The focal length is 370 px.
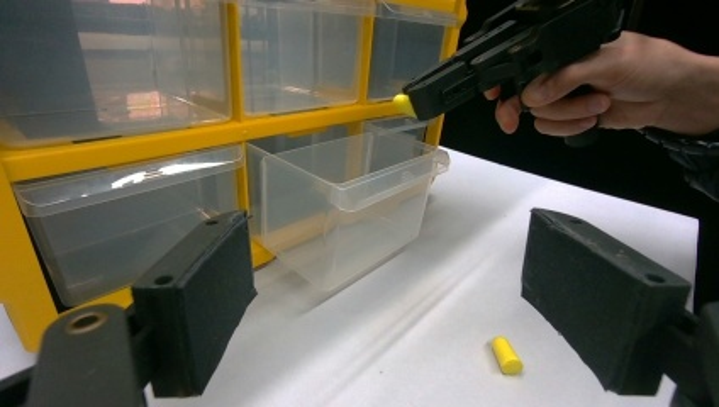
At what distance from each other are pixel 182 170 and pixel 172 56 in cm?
6.4

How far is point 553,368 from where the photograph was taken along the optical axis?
0.778 feet

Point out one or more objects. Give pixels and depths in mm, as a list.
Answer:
- small yellow plug (404, 104): 240 mm

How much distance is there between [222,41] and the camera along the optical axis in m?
0.219

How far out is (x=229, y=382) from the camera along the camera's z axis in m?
0.206

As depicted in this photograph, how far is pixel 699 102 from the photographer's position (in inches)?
9.59

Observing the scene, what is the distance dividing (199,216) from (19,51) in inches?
4.81

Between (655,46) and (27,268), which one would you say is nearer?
(27,268)

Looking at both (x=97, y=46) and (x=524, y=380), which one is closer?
(x=97, y=46)

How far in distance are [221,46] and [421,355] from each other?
229 mm

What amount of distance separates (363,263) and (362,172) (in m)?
0.089

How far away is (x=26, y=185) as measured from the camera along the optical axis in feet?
0.560

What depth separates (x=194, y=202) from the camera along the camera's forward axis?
241 millimetres

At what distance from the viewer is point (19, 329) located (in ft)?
0.610

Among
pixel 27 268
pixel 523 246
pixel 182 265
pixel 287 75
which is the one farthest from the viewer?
pixel 523 246

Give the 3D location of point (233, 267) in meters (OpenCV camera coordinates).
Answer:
(-0.025, 0.013, 0.074)

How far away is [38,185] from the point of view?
0.568 feet

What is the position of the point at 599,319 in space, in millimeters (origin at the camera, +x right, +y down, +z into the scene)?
(49, 24, 75)
